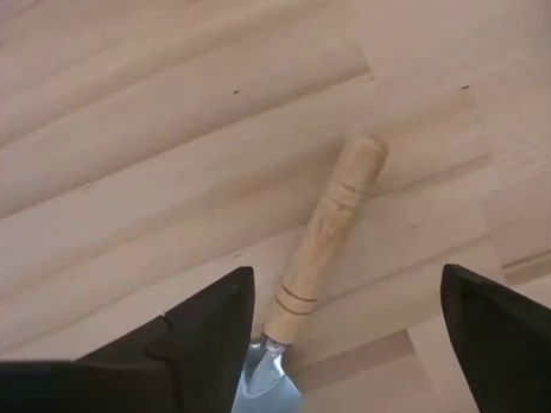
**Check: the wooden-handled trowel lies to the left of the end effector? Yes or no?**
Yes

**The wooden handle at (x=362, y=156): nearer than 3 inches to the end effector's fingertips? Yes or no?**
Yes

**Range to the wooden-handled trowel, in inches? Roughly is fine.**
Close to 7 inches.

**Self-check: in my camera frame, up or down to aim at the wooden-handled trowel?**
Needs to go down.

